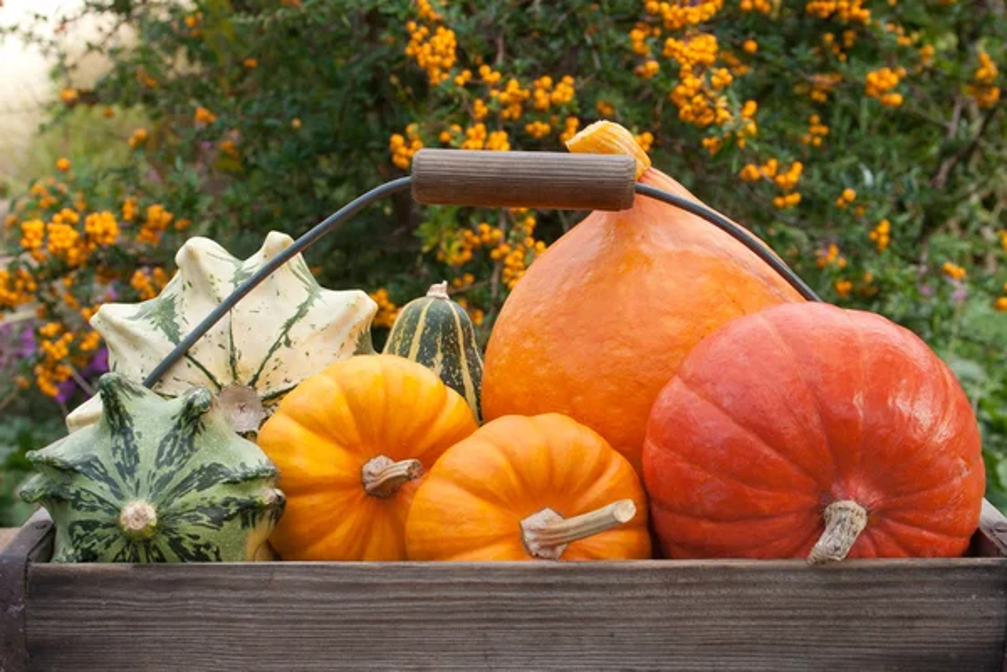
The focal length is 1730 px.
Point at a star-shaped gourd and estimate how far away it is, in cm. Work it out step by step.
Position in the image: (242, 336)
Endpoints: (108, 346), (376, 309)
Size in the image = sqrt((376 - 108)^2 + (346 - 309)^2) = 271 px
Physical size ≈ 14.3 cm
Depth = focal length * physical size / size in the image = 1730 * 14.3 / 271 = 91.3 cm
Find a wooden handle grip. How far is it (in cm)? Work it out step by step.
Position in the image: (524, 178)
Endpoints: (413, 175), (633, 183)
Size in the image = sqrt((633 - 413)^2 + (183 - 175)^2) = 220 px
Physical size ≈ 10.6 cm
Depth = focal length * physical size / size in the image = 1730 * 10.6 / 220 = 83.4 cm
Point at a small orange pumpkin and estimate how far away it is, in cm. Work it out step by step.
Position in the image: (529, 496)
Endpoints: (413, 501), (643, 493)
Size in the image = sqrt((643 - 413)^2 + (501 - 493)^2) = 230 px
Physical size ≈ 10.5 cm
Depth = focal length * physical size / size in the image = 1730 * 10.5 / 230 = 79.0 cm
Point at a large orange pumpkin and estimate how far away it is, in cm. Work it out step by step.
Position in the image: (618, 308)
Endpoints: (487, 419), (709, 224)
Size in the image = sqrt((709 - 487)^2 + (419 - 224)^2) = 295 px
Physical size ≈ 15.0 cm
Depth = focal length * physical size / size in the image = 1730 * 15.0 / 295 = 88.0 cm
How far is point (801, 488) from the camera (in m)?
0.756
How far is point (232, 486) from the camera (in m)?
0.767
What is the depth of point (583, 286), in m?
0.883
